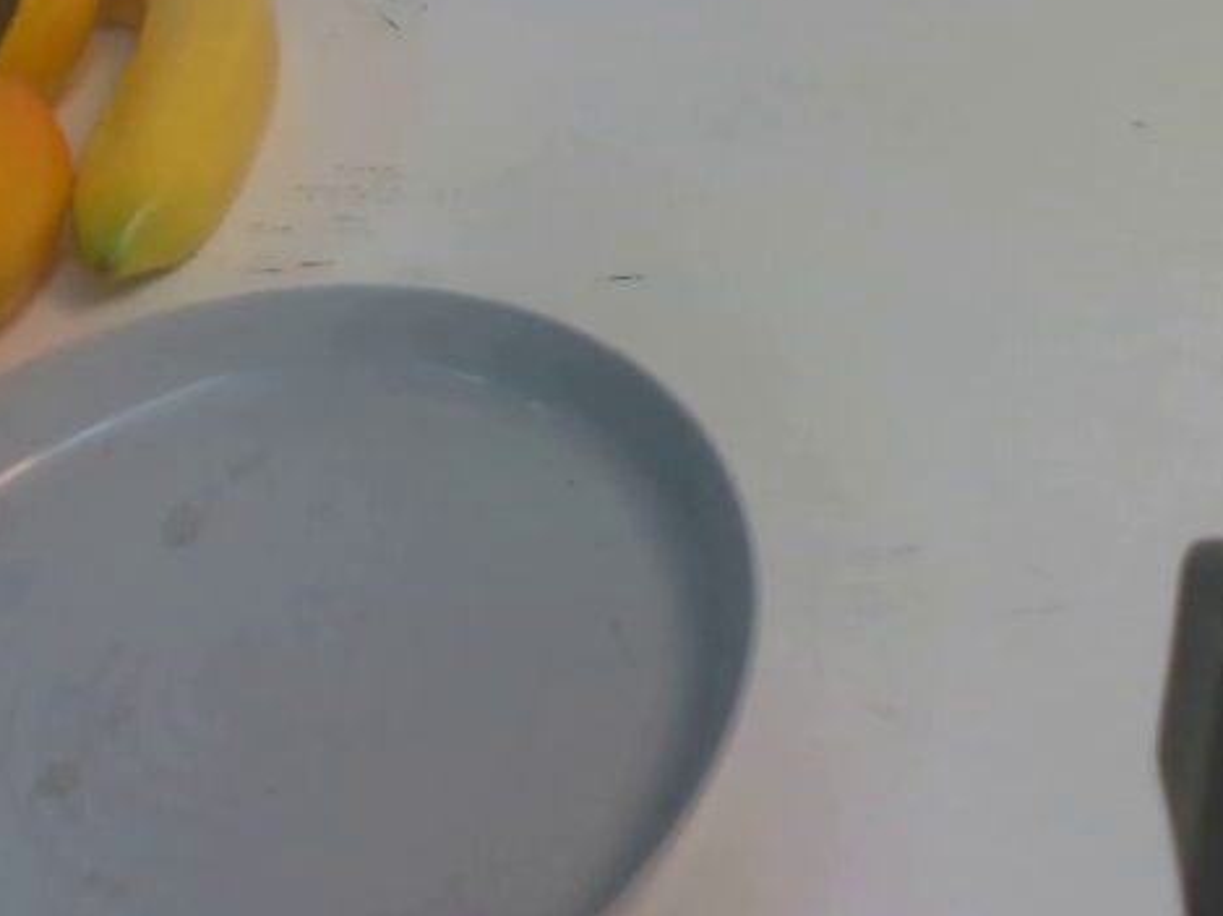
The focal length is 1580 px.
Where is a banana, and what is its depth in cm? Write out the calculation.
Position in the image: (181, 126)
Edge pixels: (116, 91), (273, 100)
Apparent size = sqrt((273 - 116)^2 + (100 - 91)^2) = 157 px
True size: about 3.7 cm
Distance from the camera = focal length * true size / apparent size = 1580 * 3.7 / 157 = 37.2 cm
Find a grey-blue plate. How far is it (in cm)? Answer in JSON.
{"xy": [309, 622], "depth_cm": 28.2}
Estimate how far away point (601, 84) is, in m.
0.413
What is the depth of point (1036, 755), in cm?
25.1
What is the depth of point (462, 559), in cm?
29.0
